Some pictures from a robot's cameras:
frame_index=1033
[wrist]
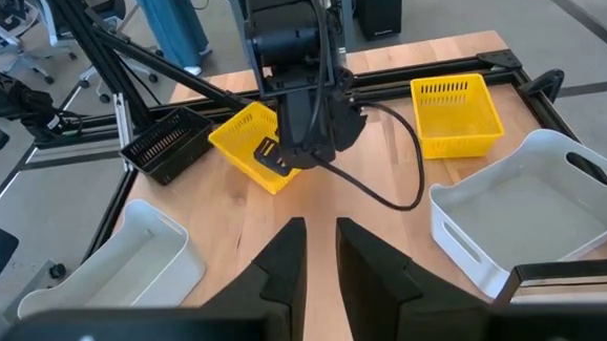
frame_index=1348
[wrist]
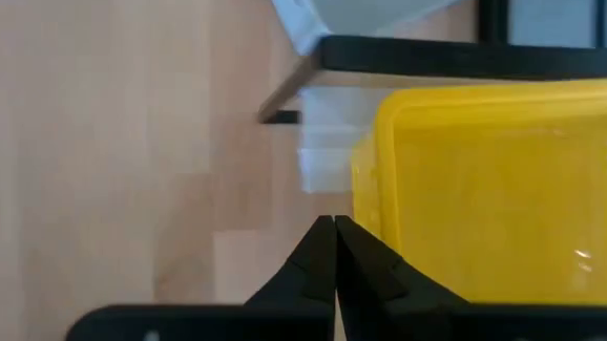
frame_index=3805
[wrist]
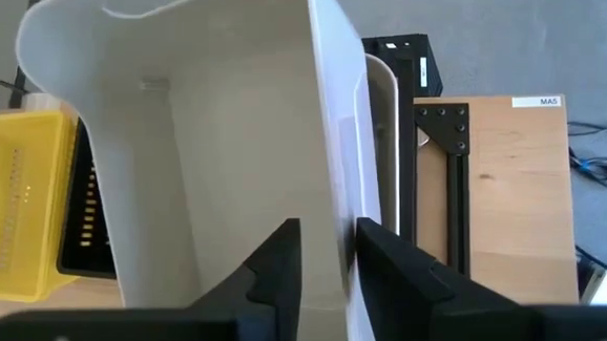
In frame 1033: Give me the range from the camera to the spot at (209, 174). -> 61.0 cm
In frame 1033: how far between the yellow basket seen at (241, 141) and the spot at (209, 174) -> 8.3 cm
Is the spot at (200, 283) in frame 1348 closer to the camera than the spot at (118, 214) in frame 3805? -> no
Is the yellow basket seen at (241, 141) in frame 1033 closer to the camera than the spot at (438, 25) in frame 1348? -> no
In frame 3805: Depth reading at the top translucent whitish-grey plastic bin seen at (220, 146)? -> 20.1 cm
